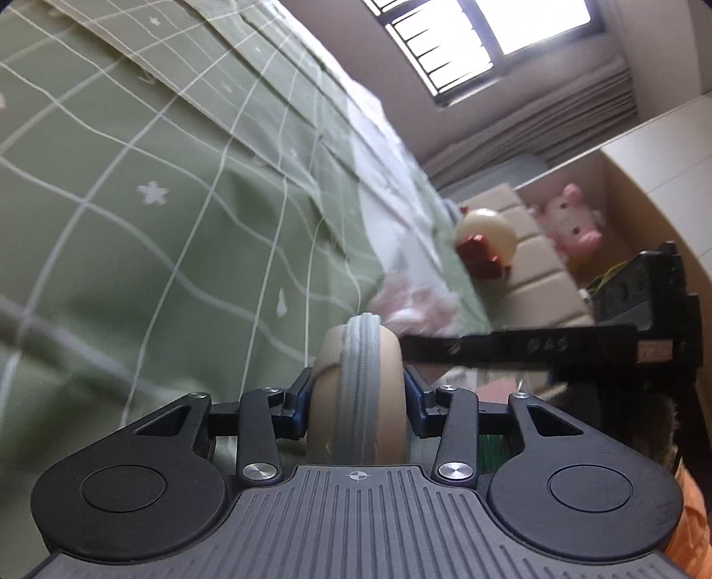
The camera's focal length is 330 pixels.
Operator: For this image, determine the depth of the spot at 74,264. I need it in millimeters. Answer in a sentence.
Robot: The scene depth at the spot at 74,264 is 79mm.
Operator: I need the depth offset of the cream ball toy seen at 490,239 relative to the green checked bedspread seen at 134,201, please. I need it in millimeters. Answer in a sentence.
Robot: From the camera, the cream ball toy seen at 490,239 is more distant than the green checked bedspread seen at 134,201 by 882mm.
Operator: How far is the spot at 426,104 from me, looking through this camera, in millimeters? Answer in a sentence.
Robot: The spot at 426,104 lies at roughly 1803mm from the camera.
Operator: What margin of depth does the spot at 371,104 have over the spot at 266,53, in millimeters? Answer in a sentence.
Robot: The front-to-back separation from the spot at 266,53 back to the spot at 371,104 is 573mm.
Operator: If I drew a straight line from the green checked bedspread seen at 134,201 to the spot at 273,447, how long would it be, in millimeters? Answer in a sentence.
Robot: The actual distance between the green checked bedspread seen at 134,201 and the spot at 273,447 is close to 111mm.
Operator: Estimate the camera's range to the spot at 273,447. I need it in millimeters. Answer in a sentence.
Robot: The scene depth at the spot at 273,447 is 69mm.
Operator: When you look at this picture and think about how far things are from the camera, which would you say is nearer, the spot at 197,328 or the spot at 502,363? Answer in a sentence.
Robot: For the spot at 197,328 versus the spot at 502,363, closer to the camera is the spot at 197,328.
